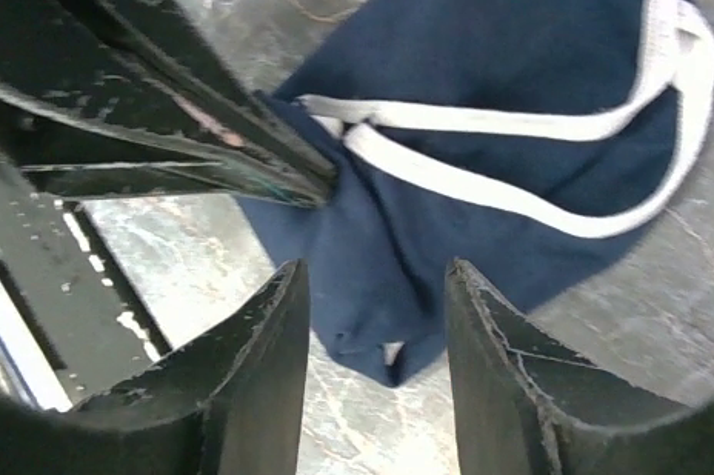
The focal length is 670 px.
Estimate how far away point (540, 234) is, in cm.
18.8
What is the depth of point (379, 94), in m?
0.20
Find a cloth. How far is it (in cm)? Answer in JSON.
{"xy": [503, 97], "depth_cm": 18.7}
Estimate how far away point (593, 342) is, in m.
0.19
